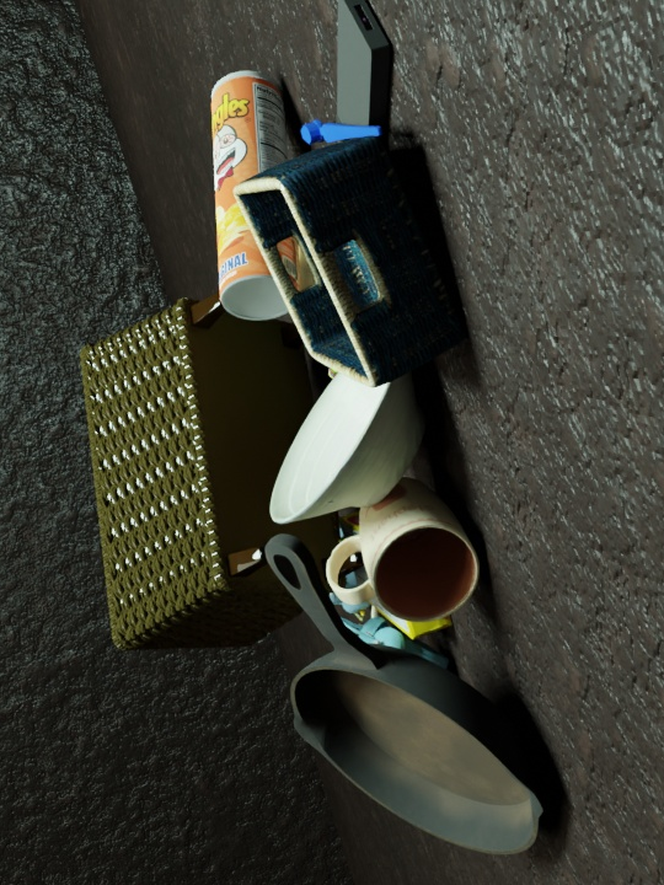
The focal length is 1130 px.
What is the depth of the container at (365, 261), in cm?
76.9
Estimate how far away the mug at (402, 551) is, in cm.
87.2
